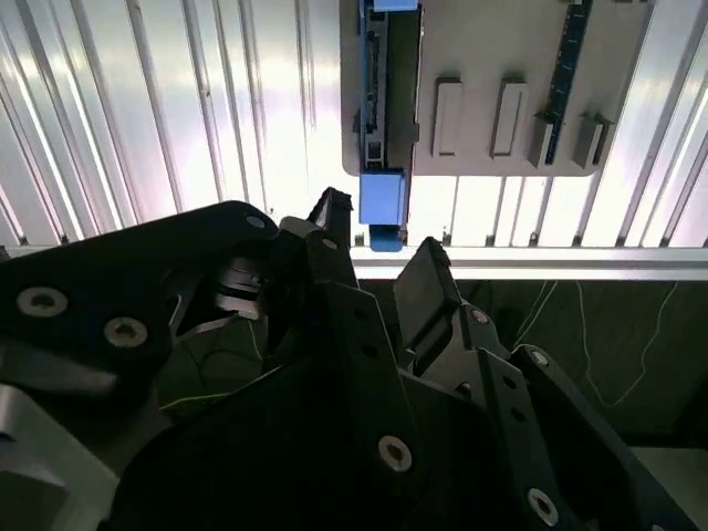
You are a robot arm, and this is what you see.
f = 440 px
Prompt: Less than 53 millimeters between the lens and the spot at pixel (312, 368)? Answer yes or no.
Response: no

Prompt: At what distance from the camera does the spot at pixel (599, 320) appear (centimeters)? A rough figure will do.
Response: 152 centimeters

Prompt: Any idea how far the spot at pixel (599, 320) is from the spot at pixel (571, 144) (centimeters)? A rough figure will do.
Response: 140 centimeters

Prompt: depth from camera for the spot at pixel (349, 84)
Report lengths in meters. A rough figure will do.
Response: 0.32 meters

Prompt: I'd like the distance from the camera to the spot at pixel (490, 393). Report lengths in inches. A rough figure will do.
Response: 4 inches

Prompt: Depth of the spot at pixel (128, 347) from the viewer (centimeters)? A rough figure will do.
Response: 7 centimeters

